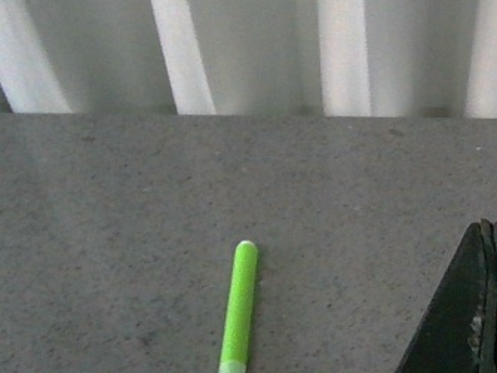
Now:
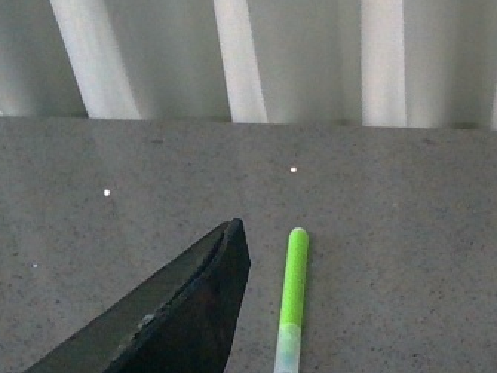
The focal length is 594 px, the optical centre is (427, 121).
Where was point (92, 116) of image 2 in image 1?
[15, 110]
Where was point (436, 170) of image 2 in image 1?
[404, 165]
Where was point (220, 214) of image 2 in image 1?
[157, 225]
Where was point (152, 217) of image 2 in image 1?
[78, 230]
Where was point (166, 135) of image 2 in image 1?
[101, 132]
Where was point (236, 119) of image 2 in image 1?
[181, 110]
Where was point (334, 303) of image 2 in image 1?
[285, 330]
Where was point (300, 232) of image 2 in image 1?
[247, 246]
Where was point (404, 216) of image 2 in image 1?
[367, 221]
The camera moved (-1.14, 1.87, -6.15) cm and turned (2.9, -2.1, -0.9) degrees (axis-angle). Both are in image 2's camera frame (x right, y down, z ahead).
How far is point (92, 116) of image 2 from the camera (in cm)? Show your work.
Same point in image 1: (15, 110)
Lens distortion: too large to triangulate
Depth: about 65.0 cm
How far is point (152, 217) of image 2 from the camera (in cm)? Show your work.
Same point in image 1: (78, 230)
Lens distortion: small
With the camera's turn undone = (78, 230) rotated by (-2.9, 2.1, 0.9) degrees = (101, 254)
Shift in x = 101 - 152 = -51 px
Pixels from centre = 101 - 427 = -326 px
Depth = (focal length * move right - pixels from centre * move ahead) / shift = (594 * (-1.14) - (-326) * (-6.15)) / (-51) = (-677.16 - 2004.9) / (-51) = -2682.06 / (-51) = 52.6 cm
